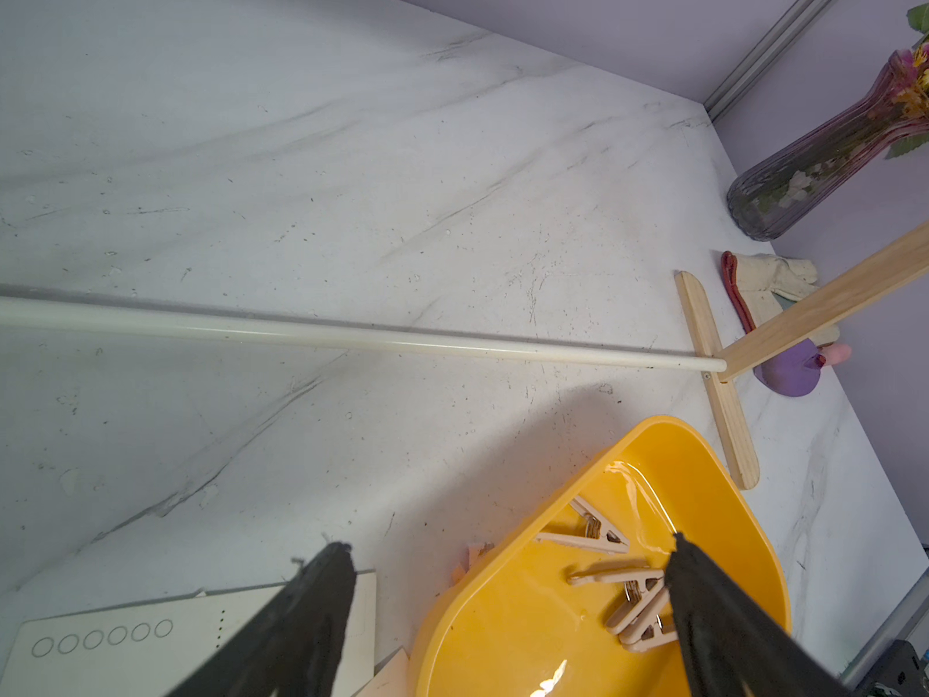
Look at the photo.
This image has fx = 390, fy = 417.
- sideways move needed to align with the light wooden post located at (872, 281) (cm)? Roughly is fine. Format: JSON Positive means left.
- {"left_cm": -27}
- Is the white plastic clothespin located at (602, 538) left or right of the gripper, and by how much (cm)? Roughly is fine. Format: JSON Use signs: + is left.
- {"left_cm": -6}
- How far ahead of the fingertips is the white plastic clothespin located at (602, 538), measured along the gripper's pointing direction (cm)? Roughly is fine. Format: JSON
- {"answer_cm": 13}
